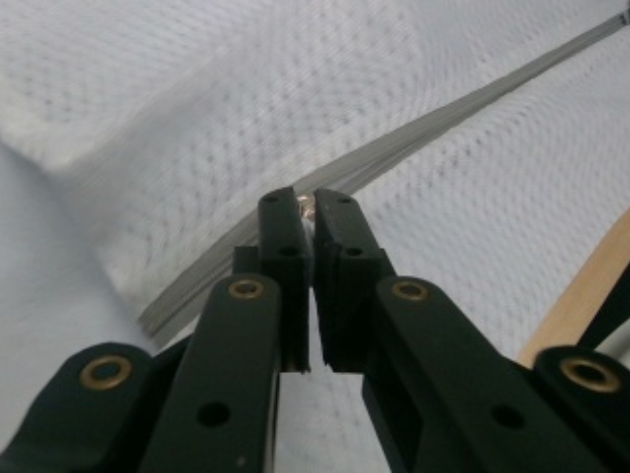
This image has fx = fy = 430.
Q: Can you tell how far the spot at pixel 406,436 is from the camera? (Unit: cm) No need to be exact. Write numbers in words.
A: Seven centimetres
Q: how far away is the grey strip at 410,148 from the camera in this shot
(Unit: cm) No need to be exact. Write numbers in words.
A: Nineteen centimetres
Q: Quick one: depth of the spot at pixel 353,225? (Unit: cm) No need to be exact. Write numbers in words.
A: Nine centimetres
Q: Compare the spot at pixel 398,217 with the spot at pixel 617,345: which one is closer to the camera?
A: The spot at pixel 398,217
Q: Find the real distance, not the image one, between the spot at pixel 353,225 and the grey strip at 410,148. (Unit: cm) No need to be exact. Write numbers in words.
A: Eleven centimetres
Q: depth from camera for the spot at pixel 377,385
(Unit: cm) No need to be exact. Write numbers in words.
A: Eight centimetres
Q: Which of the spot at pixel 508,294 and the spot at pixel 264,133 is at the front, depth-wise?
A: The spot at pixel 264,133
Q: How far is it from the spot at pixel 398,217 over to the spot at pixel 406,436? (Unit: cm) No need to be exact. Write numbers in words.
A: Twelve centimetres
